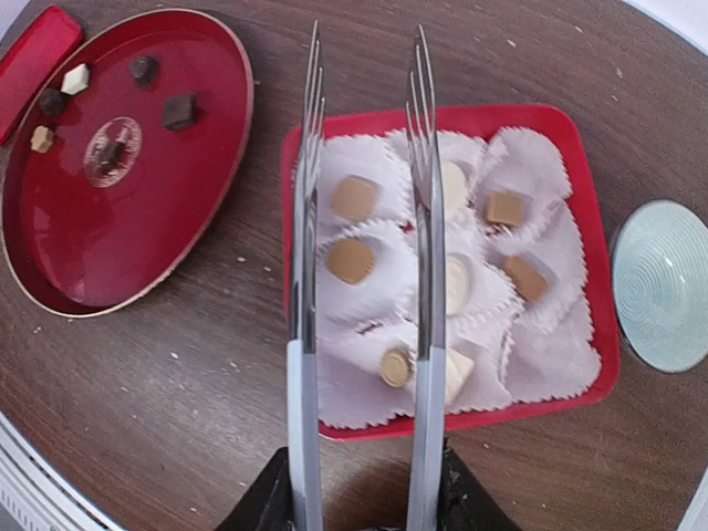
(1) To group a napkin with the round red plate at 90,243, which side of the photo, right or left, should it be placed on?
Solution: left
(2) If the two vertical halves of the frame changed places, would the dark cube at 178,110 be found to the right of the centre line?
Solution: yes
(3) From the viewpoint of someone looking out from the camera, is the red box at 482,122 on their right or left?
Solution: right
